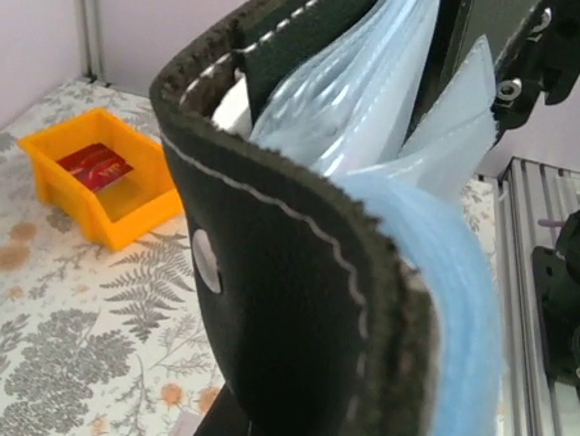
Judging from the image, how far is the point at (275, 103) from the point at (168, 287)? [inches] Reply in plain English.
Straight-line distance, the point at (275, 103) to the point at (168, 287): 22.0 inches.
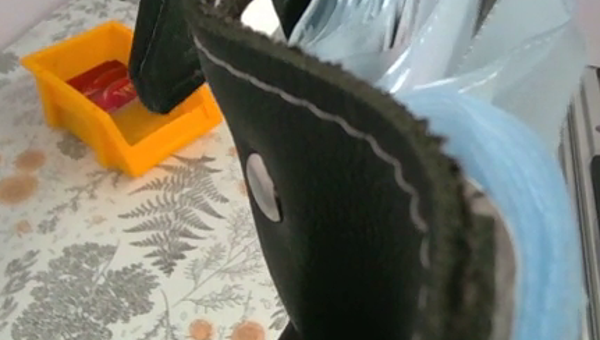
Judging from the image, how far is the point at (184, 169) from the point at (7, 162)? [inches] Reply in plain English.
Straight-line distance, the point at (184, 169) to the point at (7, 162): 7.0 inches.
